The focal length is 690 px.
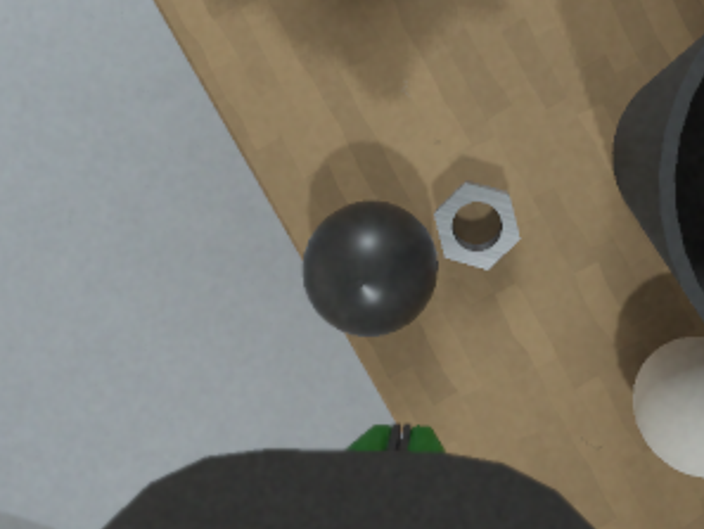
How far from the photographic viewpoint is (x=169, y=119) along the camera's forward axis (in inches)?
47.39

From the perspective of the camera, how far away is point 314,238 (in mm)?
215

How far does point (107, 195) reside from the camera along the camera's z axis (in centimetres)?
124.8

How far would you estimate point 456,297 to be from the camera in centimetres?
24.3

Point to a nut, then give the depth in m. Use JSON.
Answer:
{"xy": [477, 250], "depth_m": 0.227}

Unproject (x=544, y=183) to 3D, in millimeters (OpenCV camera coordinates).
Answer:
(67, -28, 229)

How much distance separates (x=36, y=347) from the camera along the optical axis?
4.342 feet

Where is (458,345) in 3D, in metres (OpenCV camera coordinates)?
(0.039, 0.028, 0.246)

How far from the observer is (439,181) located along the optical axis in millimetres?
235

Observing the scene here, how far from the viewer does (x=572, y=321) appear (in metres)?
0.237

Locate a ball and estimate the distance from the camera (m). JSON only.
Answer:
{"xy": [370, 269], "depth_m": 0.202}

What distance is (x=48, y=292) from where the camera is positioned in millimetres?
1300
